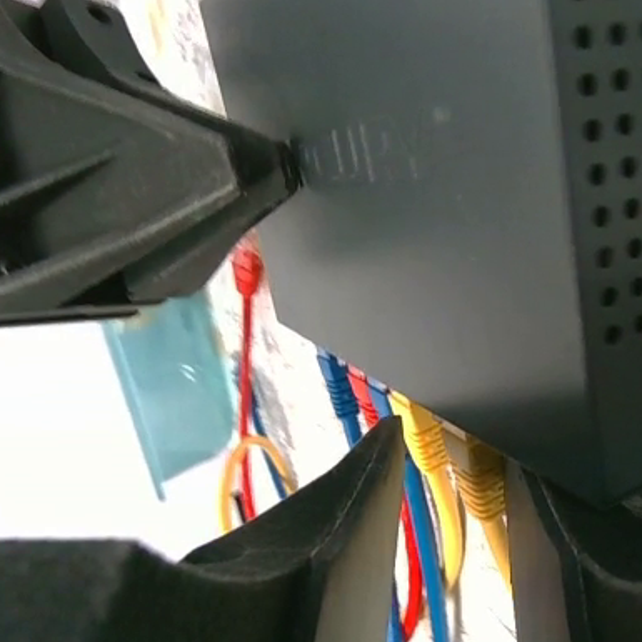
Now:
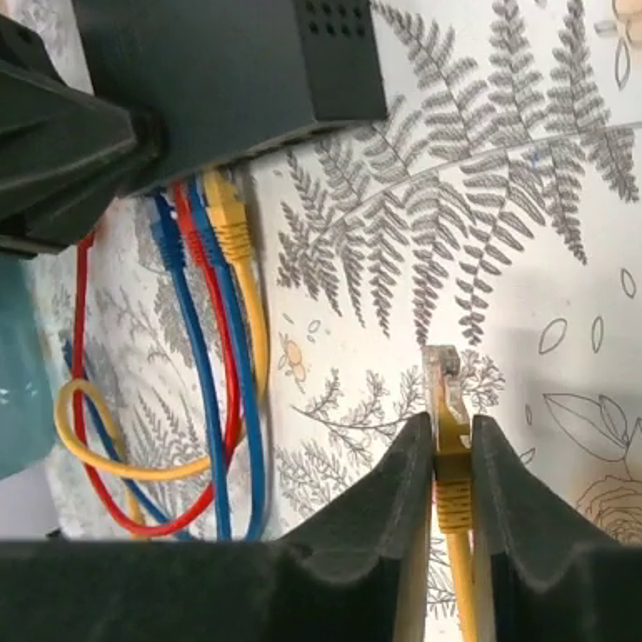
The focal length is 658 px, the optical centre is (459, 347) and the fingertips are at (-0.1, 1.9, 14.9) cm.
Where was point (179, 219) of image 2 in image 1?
[351, 379]
